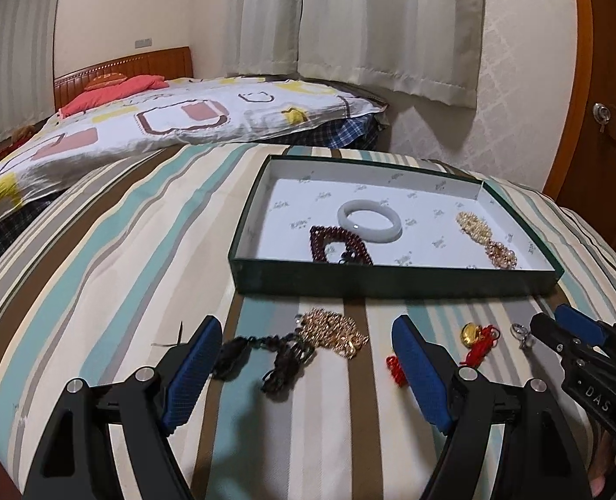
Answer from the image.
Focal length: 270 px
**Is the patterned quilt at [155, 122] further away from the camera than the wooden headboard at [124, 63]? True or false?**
false

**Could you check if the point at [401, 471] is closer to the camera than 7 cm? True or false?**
false

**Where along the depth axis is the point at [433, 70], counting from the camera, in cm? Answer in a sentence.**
From the viewpoint of this photo, the point at [433, 70] is 70.2 cm away.

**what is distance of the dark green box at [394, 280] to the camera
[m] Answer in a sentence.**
The camera sees the dark green box at [394, 280] at a depth of 0.185 m.

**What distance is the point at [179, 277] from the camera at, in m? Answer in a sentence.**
Relative to the camera, the point at [179, 277] sits at a depth of 0.201 m.

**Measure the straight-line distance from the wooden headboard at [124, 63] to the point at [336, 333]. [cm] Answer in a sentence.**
The straight-line distance between the wooden headboard at [124, 63] and the point at [336, 333] is 273.8 cm.

